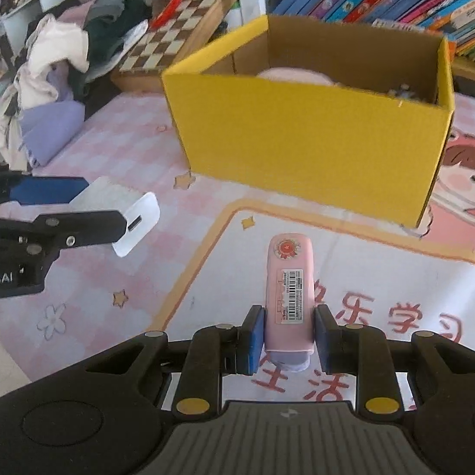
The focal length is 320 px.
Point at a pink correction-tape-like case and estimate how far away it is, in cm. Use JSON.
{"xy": [289, 335], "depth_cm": 14.0}
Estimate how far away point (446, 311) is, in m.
0.218
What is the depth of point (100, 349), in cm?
21.3
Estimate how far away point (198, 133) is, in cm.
28.2
